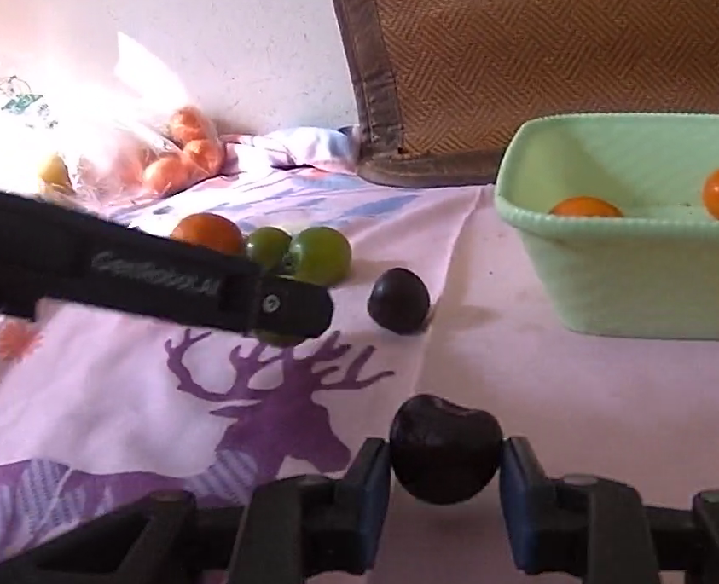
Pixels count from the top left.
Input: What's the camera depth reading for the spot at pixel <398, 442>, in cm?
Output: 13.5 cm.
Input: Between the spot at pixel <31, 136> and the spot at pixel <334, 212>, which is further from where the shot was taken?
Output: The spot at pixel <31, 136>.
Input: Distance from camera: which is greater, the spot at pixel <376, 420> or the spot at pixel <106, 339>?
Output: The spot at pixel <106, 339>.
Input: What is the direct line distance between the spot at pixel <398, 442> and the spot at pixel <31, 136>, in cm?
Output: 53.0 cm.
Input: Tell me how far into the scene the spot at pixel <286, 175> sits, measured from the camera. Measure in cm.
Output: 51.8 cm.
